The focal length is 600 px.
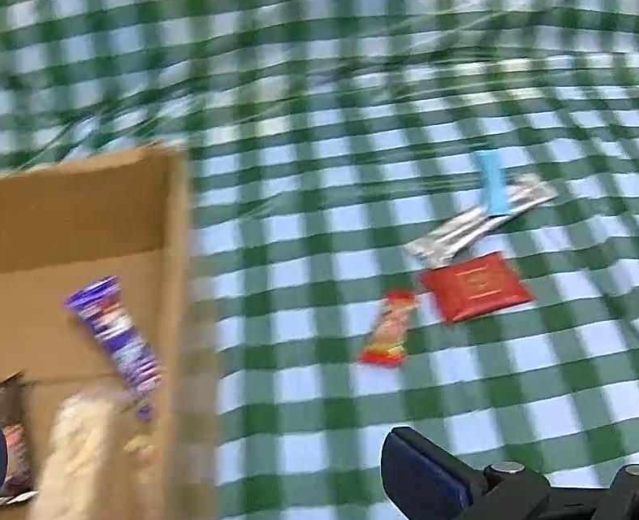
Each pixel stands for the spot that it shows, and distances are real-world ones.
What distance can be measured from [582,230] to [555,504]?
490 millimetres

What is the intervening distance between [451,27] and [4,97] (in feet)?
1.84

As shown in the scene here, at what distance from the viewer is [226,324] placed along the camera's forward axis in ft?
1.62

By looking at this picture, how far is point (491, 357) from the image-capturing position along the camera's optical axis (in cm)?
44.2

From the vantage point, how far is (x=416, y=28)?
689 mm

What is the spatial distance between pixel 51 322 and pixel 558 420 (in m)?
0.40

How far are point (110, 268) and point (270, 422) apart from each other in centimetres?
20.6

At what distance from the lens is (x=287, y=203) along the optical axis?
1.933 feet

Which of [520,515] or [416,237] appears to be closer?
[520,515]

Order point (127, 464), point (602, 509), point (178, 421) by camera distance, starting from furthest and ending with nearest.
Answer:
point (127, 464), point (178, 421), point (602, 509)

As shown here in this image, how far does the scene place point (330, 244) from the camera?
1.792ft

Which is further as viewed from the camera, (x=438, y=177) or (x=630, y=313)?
(x=438, y=177)

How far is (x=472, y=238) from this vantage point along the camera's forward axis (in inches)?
20.77

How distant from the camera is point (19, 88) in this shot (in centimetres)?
67.5

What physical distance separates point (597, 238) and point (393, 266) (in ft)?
0.64

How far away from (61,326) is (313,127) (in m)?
0.36

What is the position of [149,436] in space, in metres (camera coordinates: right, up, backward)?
(-0.113, -0.120, -0.389)

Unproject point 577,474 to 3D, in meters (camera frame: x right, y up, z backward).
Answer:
(0.177, -0.136, -0.361)

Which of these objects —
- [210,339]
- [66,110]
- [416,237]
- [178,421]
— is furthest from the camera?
[66,110]

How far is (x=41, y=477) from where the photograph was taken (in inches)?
13.17

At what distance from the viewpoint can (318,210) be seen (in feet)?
1.90

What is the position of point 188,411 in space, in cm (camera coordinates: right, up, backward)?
(-7.2, -8.6, -33.0)

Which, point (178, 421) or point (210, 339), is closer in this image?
point (178, 421)
